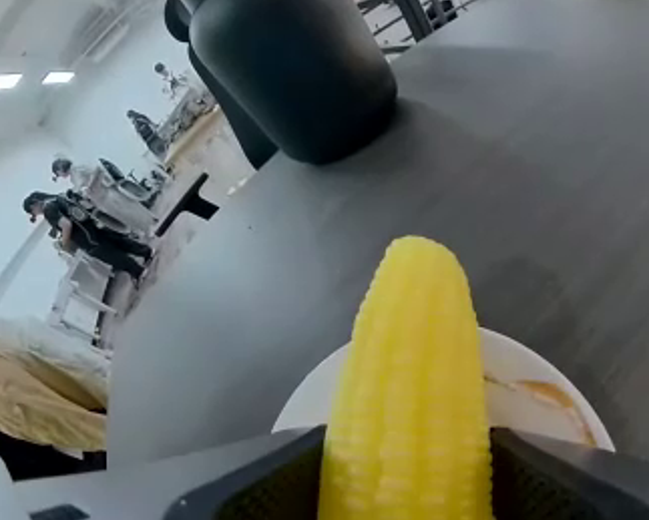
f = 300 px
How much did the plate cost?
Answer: The photo can't show what the plate cost.
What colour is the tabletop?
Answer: Dark grey
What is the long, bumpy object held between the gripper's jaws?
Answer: A corn cob
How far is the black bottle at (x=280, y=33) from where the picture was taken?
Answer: The depth of the black bottle at (x=280, y=33) is 18.6 cm.
